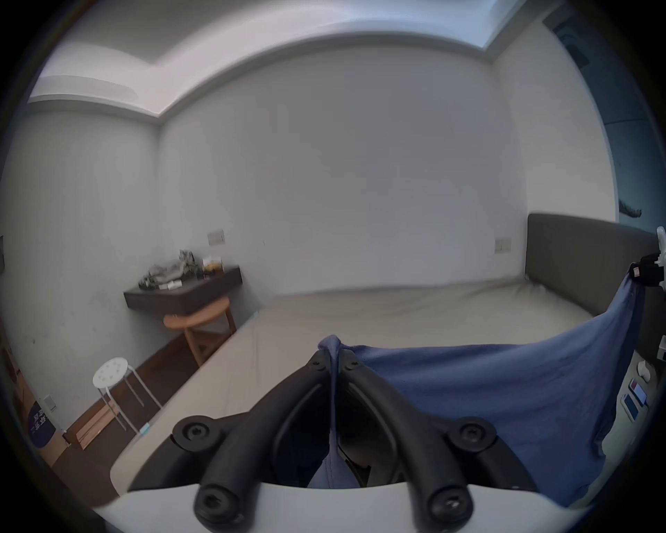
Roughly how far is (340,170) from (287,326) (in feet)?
3.227

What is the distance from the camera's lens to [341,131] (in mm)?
1084

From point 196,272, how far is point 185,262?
5.32 inches

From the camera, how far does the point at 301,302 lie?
4.133ft

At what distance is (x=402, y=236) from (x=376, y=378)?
1.240 meters

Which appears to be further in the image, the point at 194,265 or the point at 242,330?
the point at 194,265

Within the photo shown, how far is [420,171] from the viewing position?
42.94 inches

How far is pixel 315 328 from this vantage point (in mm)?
937

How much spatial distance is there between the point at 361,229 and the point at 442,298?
66.3 centimetres

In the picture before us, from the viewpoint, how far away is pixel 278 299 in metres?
1.354

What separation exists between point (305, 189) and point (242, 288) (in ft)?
2.969

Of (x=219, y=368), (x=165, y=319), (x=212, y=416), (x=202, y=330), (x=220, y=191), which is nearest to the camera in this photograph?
(x=212, y=416)

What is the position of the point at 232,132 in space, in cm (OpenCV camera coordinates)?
(-77.8, -103.8, 115.3)

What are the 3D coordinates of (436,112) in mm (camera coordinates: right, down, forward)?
(708, -1064, 951)

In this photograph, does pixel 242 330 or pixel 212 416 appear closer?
pixel 212 416

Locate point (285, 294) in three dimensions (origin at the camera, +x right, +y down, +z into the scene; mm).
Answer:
(-355, 203, 1427)

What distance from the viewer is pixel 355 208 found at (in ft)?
3.968

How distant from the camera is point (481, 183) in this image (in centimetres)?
103.5

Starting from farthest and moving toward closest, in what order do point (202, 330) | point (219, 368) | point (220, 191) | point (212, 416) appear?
point (202, 330)
point (220, 191)
point (219, 368)
point (212, 416)

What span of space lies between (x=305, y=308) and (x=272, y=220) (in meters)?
0.637

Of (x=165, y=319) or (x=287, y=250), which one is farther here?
(x=287, y=250)

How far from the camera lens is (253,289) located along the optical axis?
1.463 m

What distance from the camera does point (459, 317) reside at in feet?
2.730
